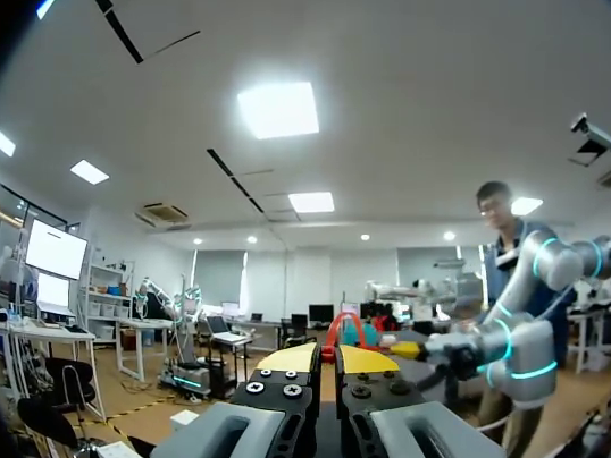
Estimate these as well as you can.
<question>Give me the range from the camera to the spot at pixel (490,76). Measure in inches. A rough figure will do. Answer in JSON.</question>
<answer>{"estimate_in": 45}</answer>
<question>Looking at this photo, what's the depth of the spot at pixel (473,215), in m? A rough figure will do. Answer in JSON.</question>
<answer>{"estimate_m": 3.71}</answer>
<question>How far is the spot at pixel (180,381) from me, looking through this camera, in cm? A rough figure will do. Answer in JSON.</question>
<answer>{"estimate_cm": 204}</answer>
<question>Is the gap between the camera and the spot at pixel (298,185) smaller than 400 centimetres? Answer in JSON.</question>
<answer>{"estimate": true}</answer>
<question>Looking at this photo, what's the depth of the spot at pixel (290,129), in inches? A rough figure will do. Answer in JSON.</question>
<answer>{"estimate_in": 79}</answer>
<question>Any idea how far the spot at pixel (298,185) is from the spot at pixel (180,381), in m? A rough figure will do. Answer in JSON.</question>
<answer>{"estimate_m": 2.84}</answer>
